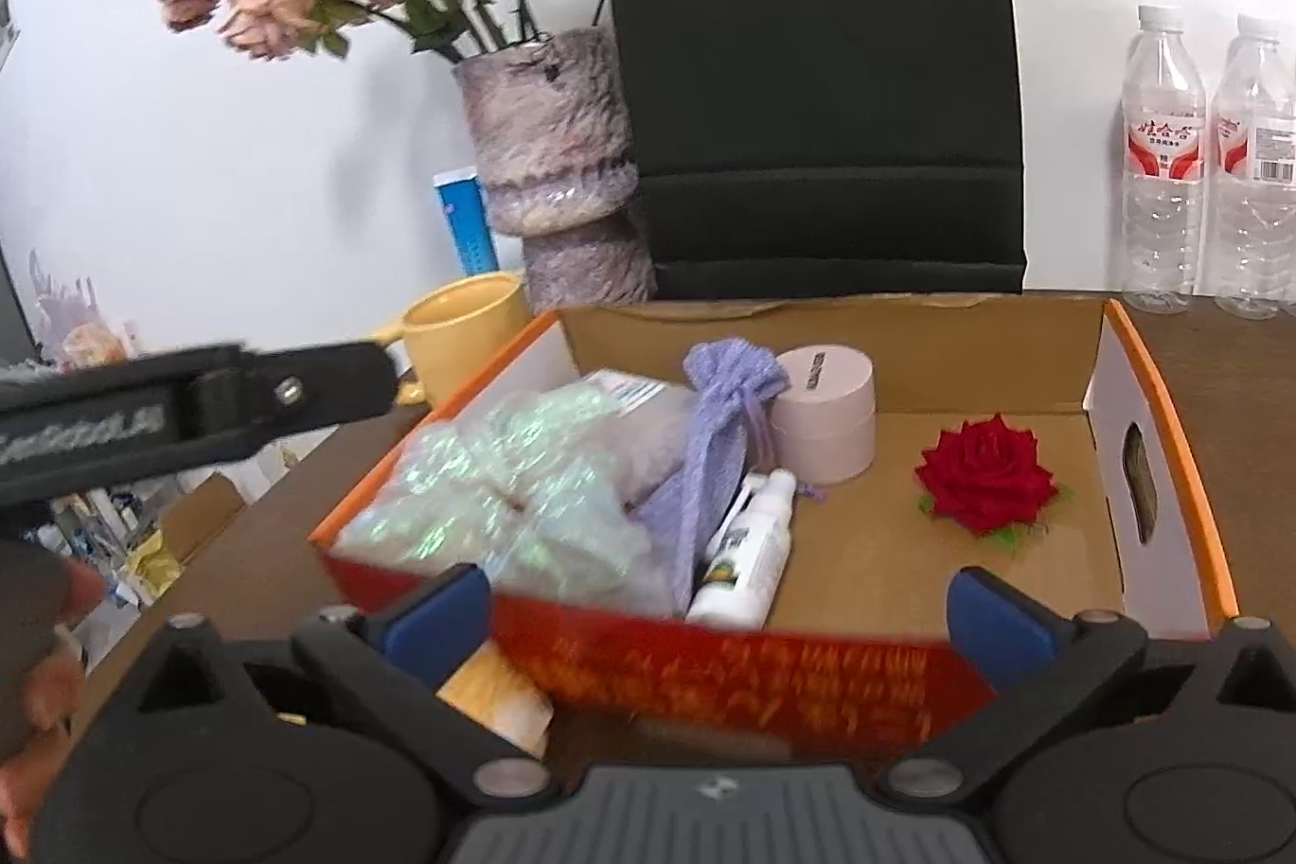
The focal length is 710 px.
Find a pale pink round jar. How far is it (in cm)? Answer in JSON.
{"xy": [827, 413], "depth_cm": 32.5}
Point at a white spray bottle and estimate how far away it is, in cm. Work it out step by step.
Location: (745, 555)
Edges: (711, 538), (786, 563)
Apparent span = sqrt((786 - 711)^2 + (563 - 538)^2) = 79 px
Real span ≈ 3.2 cm
Depth = focal length * real span / apparent span = 710 * 3.2 / 79 = 28.8 cm
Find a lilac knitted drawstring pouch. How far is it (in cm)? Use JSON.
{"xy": [722, 451], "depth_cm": 30.5}
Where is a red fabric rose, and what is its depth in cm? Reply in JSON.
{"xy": [986, 473], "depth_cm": 28.8}
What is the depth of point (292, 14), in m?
0.36
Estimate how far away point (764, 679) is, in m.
0.20
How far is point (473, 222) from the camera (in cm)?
56.4
